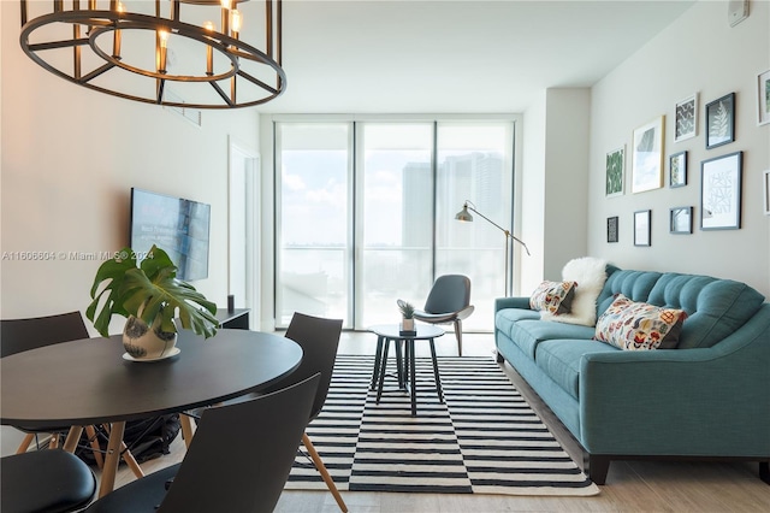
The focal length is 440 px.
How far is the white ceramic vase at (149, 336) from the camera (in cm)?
150.0
